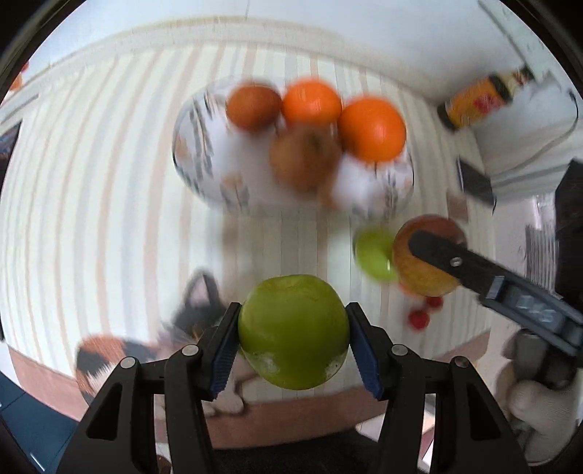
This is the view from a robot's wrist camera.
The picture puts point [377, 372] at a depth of 6.6 centimetres.
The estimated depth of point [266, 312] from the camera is 9.0 centimetres.
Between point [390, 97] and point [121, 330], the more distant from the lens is point [390, 97].
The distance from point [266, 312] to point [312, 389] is 19.2 centimetres.
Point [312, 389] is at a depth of 22.1 centimetres.
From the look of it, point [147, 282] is 18.3 centimetres from the camera.
